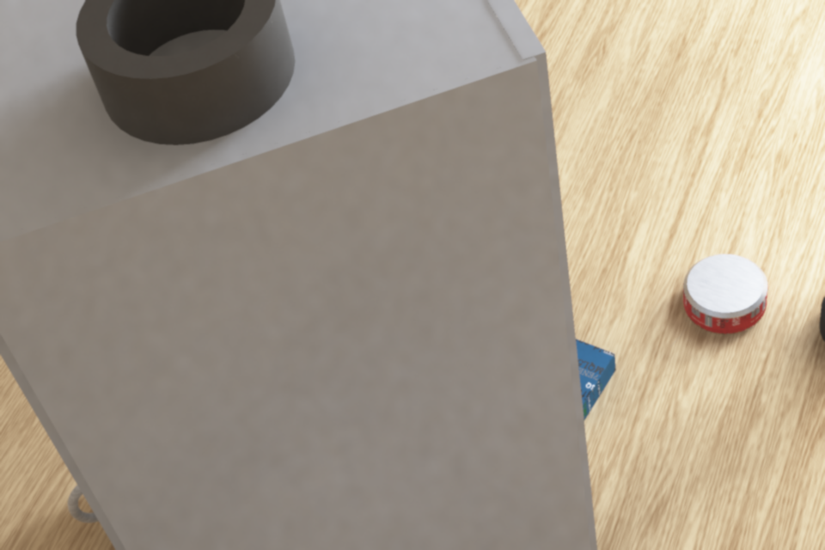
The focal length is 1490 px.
**Question:** Is the point at (491, 288) or the point at (730, 270) the nearer one?
**Answer:** The point at (491, 288).

**Question:** Camera-to-point at (640, 292) range? Measure in metres.
**Answer:** 1.58 m.

**Question:** Check which of the can at (725, 294) and the point at (172, 219) is farther from the camera.
**Answer:** The can at (725, 294).

**Question:** depth of the point at (570, 215)
Measure in metres.
**Answer:** 1.66 m.

**Question:** Is the point at (70, 9) or is the point at (752, 315) the farther one from the camera?
**Answer:** The point at (752, 315).

**Question:** How far is the can at (725, 294) from the point at (640, 292)? Measure in metres.
**Answer:** 0.10 m.

**Question:** I want to know how far the point at (70, 9) is from the point at (730, 270). Measure in metres.
**Answer:** 0.85 m.

